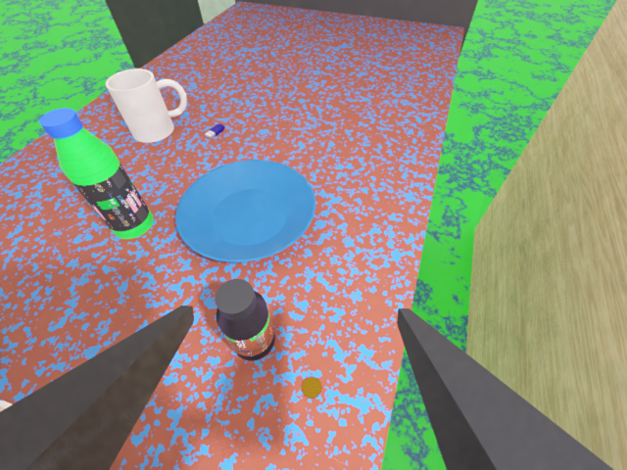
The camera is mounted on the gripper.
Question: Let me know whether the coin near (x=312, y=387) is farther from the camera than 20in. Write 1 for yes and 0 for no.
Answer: 0

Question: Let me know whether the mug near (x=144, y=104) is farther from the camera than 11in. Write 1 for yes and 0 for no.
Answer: 1

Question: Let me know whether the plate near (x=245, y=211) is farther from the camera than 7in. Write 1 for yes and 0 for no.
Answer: 1

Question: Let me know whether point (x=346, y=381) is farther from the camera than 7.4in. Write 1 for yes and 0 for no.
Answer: 1

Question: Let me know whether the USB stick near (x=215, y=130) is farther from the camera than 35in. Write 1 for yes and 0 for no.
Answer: 0

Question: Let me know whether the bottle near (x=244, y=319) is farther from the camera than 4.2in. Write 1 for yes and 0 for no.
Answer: 1

